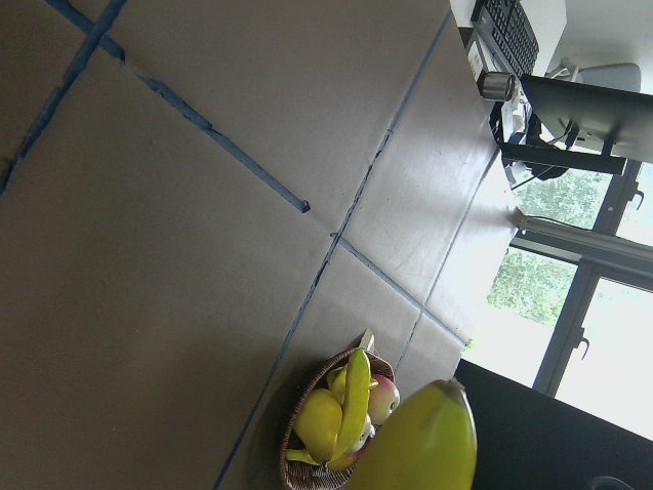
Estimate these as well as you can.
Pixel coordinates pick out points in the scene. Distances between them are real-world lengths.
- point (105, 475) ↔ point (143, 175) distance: 29 centimeters
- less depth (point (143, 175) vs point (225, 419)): Point (143, 175)
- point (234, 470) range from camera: 63 centimeters
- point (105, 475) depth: 46 centimeters
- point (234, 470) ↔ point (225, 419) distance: 9 centimeters
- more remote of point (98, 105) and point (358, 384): Point (358, 384)
